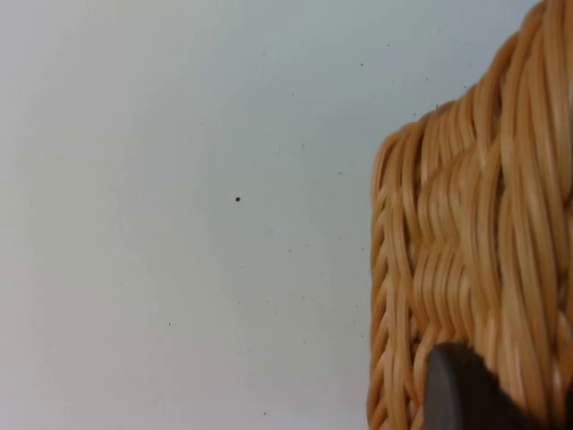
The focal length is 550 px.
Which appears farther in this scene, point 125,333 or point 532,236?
point 125,333

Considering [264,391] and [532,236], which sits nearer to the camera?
[532,236]

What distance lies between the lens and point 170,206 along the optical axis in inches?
10.69

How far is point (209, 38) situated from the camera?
11.35 inches

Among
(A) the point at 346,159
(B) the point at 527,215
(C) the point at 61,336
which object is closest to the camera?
(B) the point at 527,215

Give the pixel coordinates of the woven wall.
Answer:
(466,241)

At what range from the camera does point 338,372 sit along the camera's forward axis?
0.978ft

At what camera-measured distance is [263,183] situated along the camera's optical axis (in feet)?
0.96

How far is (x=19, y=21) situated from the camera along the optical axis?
25.3 centimetres

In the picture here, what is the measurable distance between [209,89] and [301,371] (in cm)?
15.5

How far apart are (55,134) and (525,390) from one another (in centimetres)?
22.8

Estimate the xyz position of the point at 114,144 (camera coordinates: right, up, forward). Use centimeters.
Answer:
(-8.4, 3.8, 26.4)

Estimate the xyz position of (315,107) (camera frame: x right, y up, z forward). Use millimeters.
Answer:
(14, 66, 308)

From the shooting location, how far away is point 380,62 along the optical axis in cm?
32.9

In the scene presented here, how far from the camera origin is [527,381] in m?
0.10

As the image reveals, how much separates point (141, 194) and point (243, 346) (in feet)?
0.30

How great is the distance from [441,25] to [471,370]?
300mm

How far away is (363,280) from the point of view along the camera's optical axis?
1.017 ft
